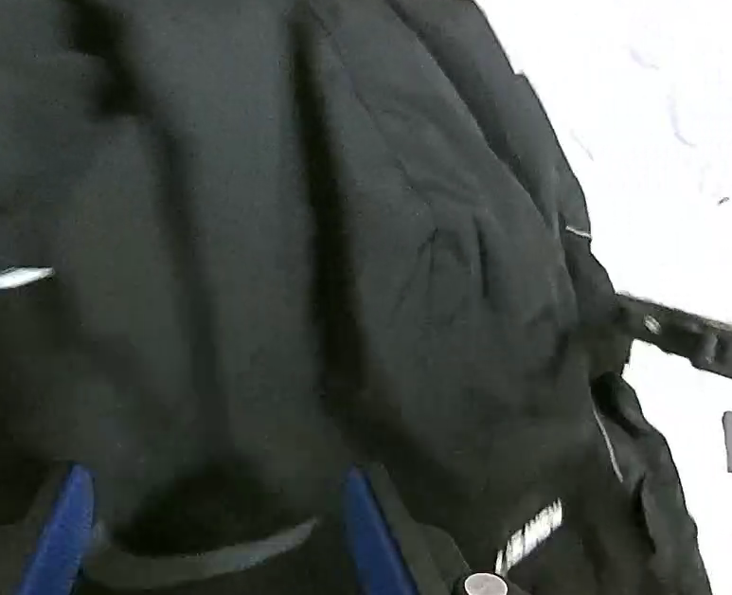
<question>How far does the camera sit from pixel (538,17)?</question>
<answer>About 63.0 centimeters</answer>
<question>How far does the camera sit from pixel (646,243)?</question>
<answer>About 60.4 centimeters</answer>
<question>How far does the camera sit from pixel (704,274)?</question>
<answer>About 73.4 centimeters</answer>
